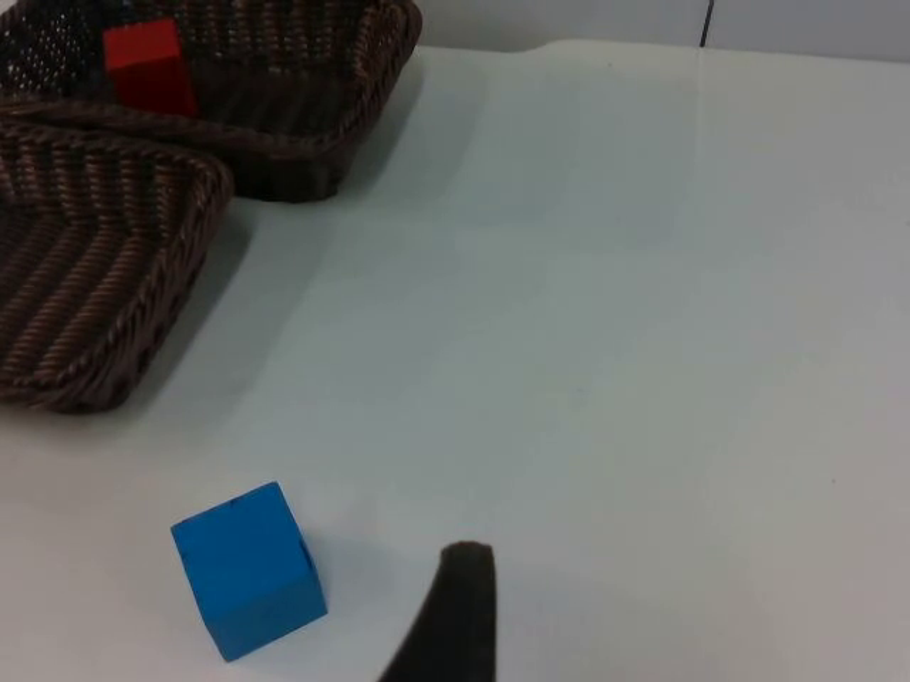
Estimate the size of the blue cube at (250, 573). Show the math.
Physical size ~ 6.6 cm
Opposite edges: (220, 505), (279, 637)
Size in the image = sqrt((279 - 220)**2 + (637 - 505)**2) = 145 px
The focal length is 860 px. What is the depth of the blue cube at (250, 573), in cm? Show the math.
Depth = focal length * physical size / size in the image = 860 * 6.6 / 145 = 39.1 cm
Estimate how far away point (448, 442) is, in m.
0.47
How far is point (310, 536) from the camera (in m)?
0.43
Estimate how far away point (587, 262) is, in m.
0.55
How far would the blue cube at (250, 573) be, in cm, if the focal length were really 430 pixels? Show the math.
Depth = focal length * physical size / size in the image = 430 * 6.6 / 145 = 19.6 cm
